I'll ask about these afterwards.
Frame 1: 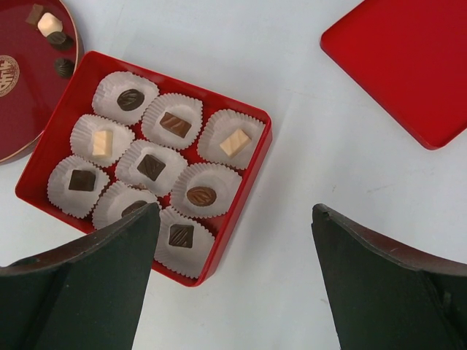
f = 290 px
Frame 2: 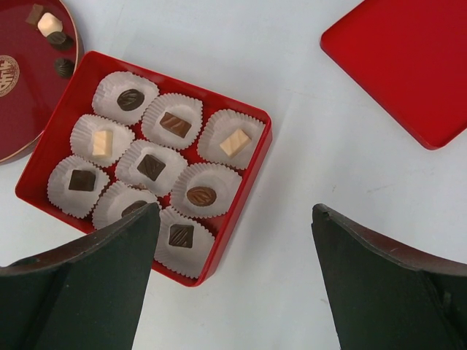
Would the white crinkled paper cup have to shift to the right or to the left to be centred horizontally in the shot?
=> right
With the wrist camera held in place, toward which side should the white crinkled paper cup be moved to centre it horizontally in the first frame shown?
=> right
